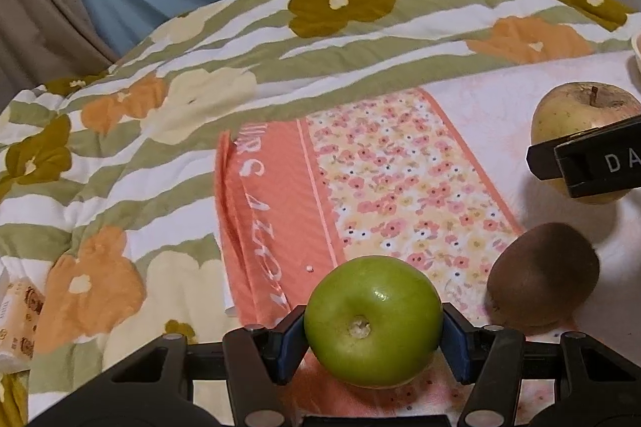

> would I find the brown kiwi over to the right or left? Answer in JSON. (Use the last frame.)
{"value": "right"}
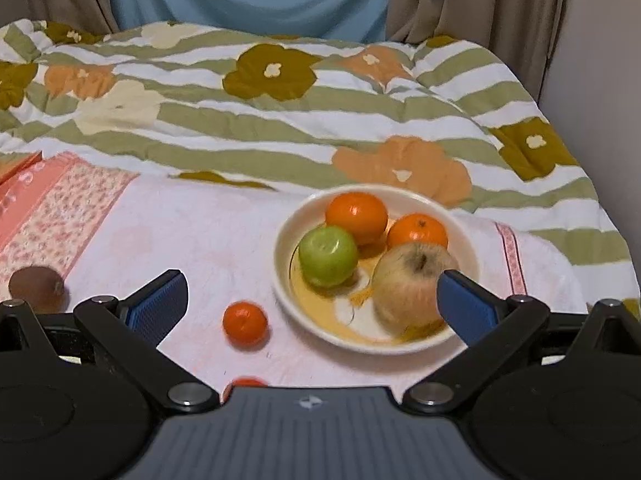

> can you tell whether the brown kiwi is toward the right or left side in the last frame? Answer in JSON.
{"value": "left"}
